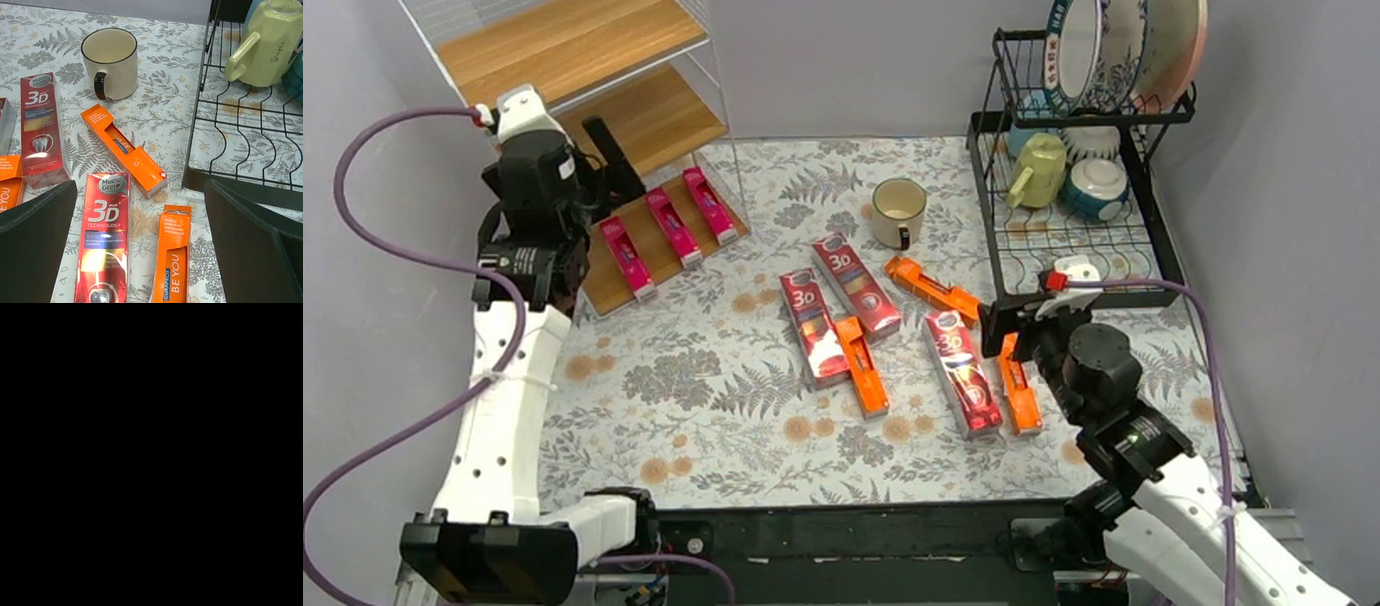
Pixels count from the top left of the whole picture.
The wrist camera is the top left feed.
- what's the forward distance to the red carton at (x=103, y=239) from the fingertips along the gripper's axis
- about 2.4 cm
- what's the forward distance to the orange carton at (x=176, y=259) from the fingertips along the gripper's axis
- about 1.0 cm
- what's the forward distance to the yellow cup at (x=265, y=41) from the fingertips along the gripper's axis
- about 27.4 cm
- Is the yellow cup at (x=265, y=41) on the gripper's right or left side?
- right
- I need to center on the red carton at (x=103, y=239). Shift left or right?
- left
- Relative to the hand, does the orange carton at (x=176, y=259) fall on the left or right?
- right
